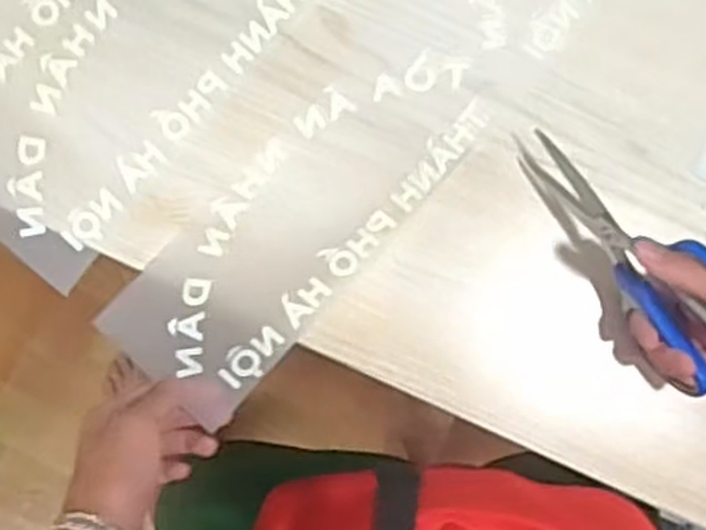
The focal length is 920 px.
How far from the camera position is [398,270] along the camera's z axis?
59.2cm

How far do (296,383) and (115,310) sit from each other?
712mm

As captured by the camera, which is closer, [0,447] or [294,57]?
[294,57]

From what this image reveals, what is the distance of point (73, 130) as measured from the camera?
2.026 ft

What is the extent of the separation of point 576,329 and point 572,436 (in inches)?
2.76

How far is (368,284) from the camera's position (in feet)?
1.928

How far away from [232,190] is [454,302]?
165mm

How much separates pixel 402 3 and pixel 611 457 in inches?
13.08

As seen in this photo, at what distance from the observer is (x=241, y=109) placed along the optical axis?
614mm

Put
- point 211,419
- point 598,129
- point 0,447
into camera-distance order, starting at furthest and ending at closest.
point 0,447, point 598,129, point 211,419

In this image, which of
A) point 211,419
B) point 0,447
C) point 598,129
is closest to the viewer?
point 211,419

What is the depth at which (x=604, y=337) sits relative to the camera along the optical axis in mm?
592

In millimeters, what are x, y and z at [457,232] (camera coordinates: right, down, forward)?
(69, -21, 601)

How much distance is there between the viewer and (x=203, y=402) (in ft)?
1.801

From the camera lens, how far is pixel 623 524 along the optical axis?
0.533 meters

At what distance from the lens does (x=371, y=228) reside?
59.7 centimetres

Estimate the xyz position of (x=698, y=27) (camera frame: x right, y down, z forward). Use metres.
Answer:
(0.232, -0.160, 0.609)

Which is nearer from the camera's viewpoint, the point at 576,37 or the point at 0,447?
the point at 576,37

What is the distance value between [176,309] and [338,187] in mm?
131

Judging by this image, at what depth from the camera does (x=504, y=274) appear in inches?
23.71

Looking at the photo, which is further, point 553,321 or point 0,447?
point 0,447

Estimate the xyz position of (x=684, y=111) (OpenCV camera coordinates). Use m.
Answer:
(0.223, -0.103, 0.610)

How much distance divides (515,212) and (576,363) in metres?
0.107
